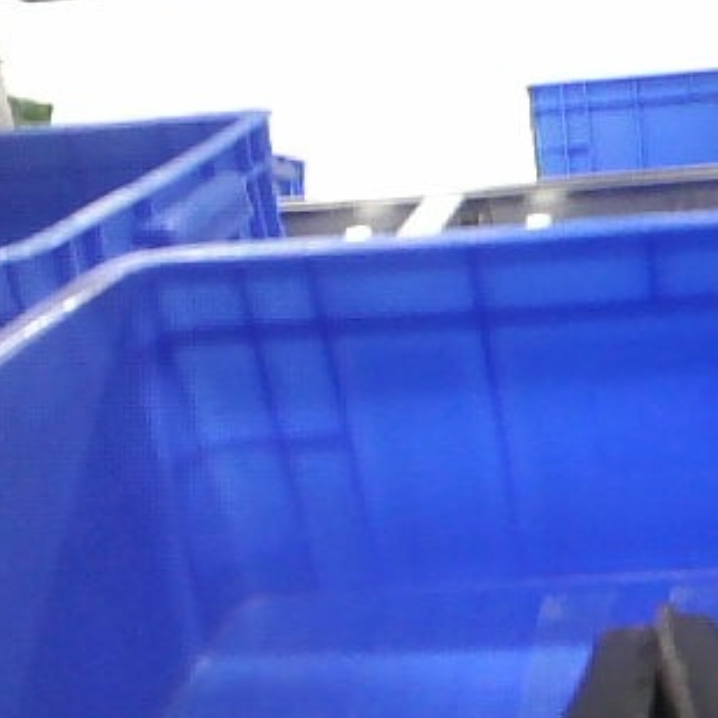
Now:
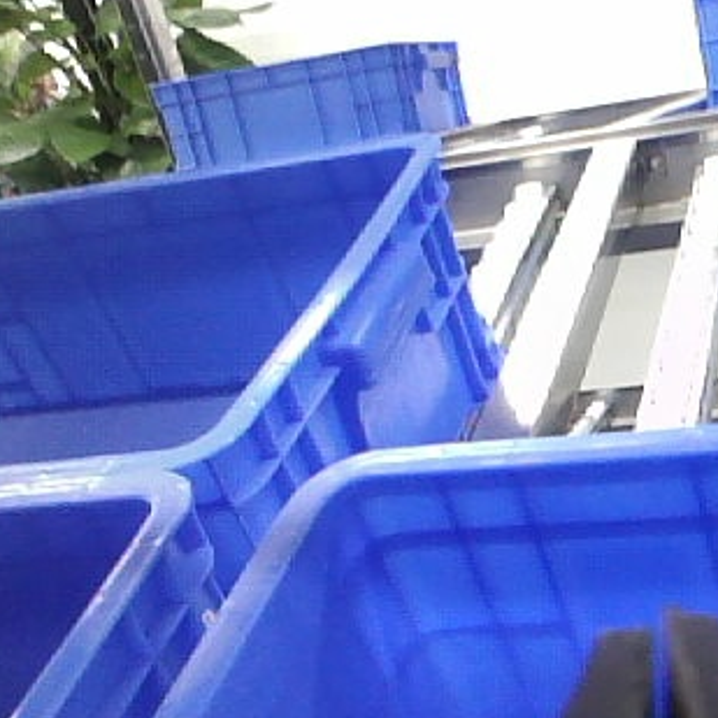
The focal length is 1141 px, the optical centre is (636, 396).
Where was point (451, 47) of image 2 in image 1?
[299, 165]
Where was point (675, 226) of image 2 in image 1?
hidden
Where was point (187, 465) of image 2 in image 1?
out of view
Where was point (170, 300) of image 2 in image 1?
out of view
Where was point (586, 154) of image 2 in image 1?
[416, 205]
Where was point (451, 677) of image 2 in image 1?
[229, 497]
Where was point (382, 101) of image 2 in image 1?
hidden
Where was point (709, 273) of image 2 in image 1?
hidden
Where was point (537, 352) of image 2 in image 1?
hidden
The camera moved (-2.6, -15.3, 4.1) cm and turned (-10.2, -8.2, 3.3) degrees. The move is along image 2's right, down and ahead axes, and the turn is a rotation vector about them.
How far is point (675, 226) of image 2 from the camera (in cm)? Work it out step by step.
Match in image 1: hidden, so can't triangulate
Depth ~ 102.9 cm
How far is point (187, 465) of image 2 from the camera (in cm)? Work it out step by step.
Match in image 1: out of view, so can't triangulate
Depth ~ 44.6 cm
